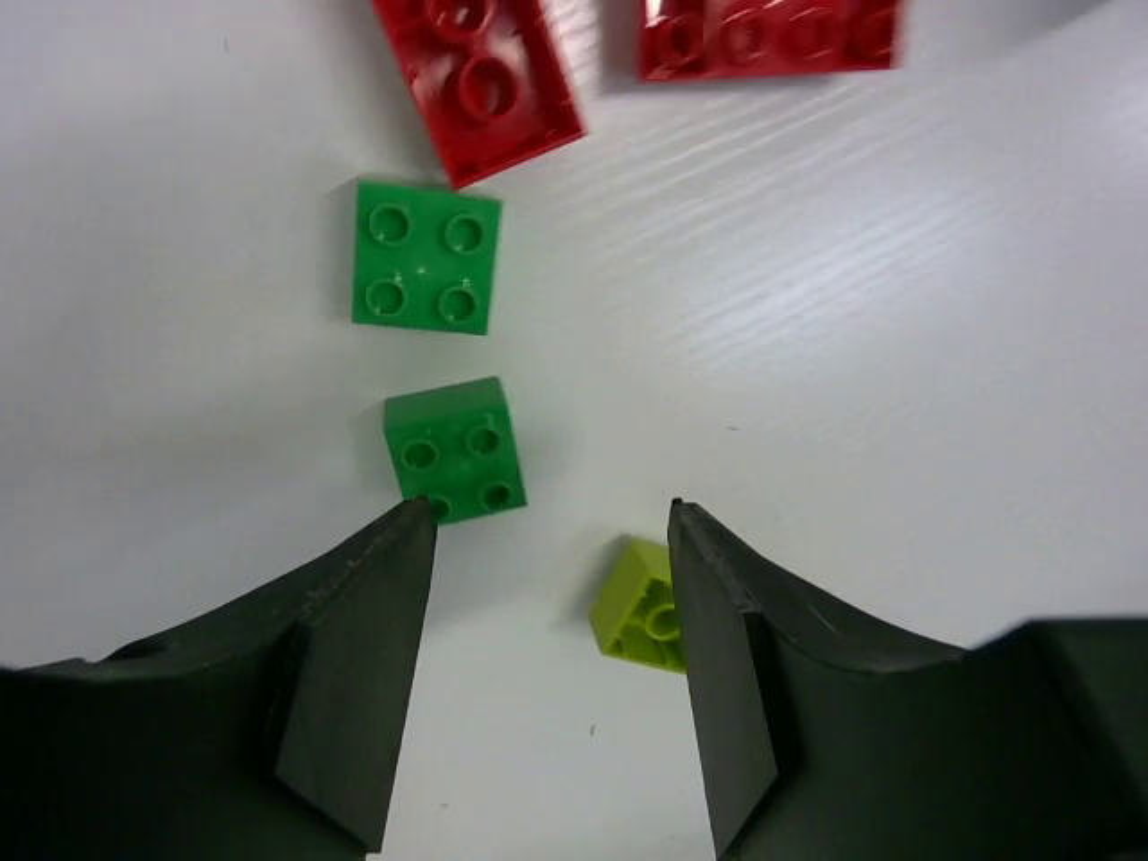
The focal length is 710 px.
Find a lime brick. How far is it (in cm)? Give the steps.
Pixel: (632, 614)
Opposite edges: (623, 551), (640, 662)
Span in the image = √((640 - 623)² + (662 - 551)²) = 112 px
Real span ≈ 3.4 cm
Depth = focal length × real span / span in the image = 710 × 3.4 / 112 = 21.6 cm
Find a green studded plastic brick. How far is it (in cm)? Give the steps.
Pixel: (424, 243)
Opposite edges: (355, 251), (494, 266)
Span in the image = √((494 - 355)² + (266 - 251)²) = 140 px
Real span ≈ 3.1 cm
Depth = focal length × real span / span in the image = 710 × 3.1 / 140 = 15.7 cm
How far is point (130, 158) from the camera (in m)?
0.153
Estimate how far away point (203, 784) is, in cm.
6.1
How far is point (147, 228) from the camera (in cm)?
15.9
